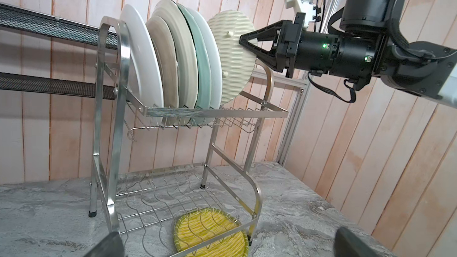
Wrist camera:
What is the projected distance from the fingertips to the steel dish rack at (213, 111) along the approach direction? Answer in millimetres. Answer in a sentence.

The gripper's remaining advance to be level with the steel dish rack at (213, 111) is 221 mm.

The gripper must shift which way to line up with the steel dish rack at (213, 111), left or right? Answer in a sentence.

The steel dish rack at (213, 111) is positioned to the gripper's left.

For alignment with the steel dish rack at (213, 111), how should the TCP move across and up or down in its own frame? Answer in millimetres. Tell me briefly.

Shift 18 mm left and 42 mm down.

